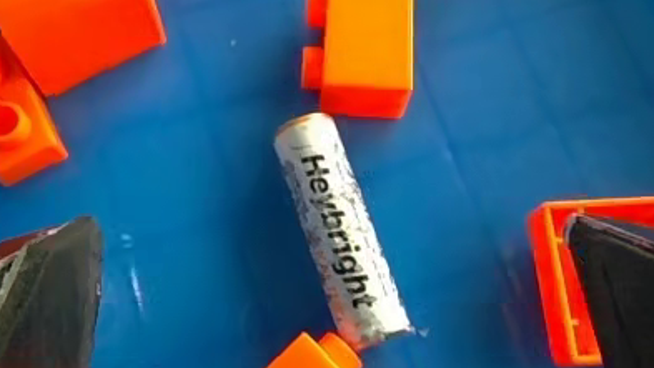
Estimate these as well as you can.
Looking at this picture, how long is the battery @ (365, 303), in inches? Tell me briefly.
Physically, the battery @ (365, 303) is about 1.9 in in length.
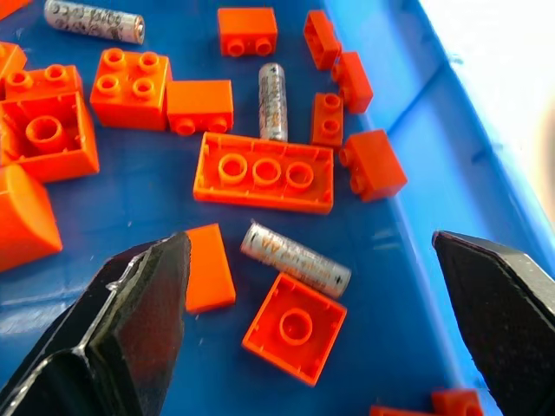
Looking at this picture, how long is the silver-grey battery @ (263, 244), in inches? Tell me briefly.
Physically, the silver-grey battery @ (263, 244) is about 1.8 in in length.
